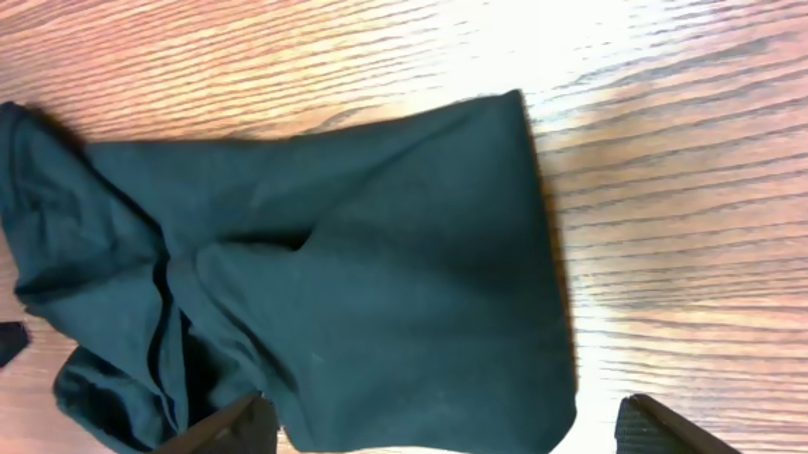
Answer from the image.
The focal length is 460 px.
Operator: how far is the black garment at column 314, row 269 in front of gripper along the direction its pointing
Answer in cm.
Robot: 15.1 cm.
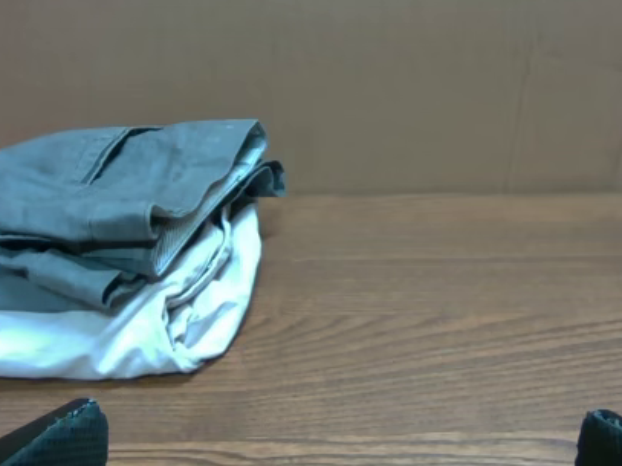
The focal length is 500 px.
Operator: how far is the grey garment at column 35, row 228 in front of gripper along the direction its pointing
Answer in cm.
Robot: 20.4 cm.
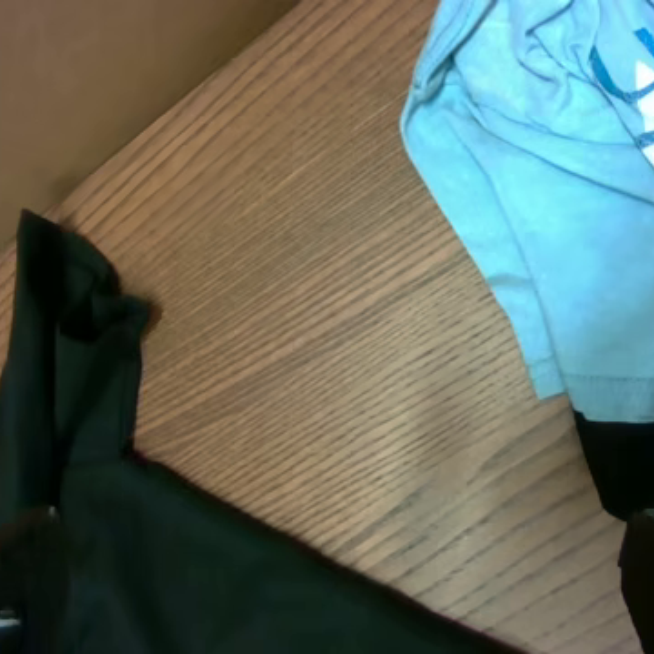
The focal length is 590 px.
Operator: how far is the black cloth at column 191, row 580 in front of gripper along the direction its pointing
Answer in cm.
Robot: 15.7 cm.
